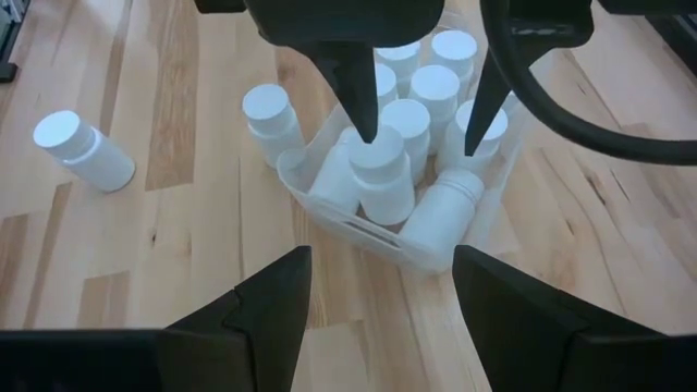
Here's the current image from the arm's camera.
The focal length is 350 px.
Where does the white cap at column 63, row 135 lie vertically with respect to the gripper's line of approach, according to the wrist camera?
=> That's 0.6 centimeters up, gripper frame.
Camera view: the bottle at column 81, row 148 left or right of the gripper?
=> I'm going with left.
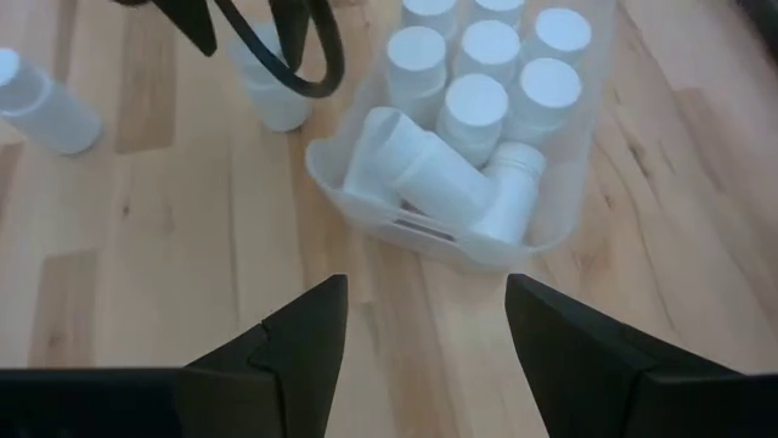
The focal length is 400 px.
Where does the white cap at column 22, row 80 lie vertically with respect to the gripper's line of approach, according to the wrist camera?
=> That's 5.2 centimeters up, gripper frame.
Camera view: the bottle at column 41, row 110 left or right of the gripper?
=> I'm going with left.
